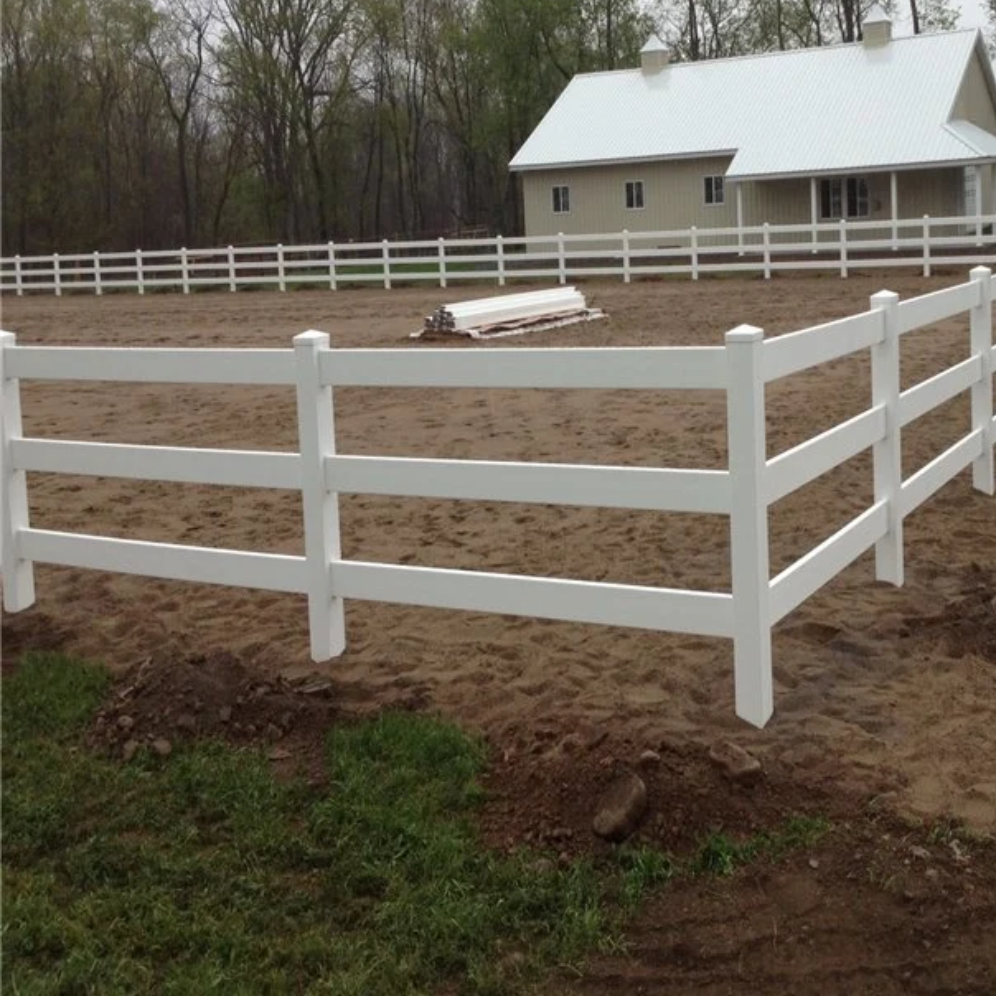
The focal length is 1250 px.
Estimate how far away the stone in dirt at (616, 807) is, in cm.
335.9
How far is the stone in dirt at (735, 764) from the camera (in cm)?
362.3
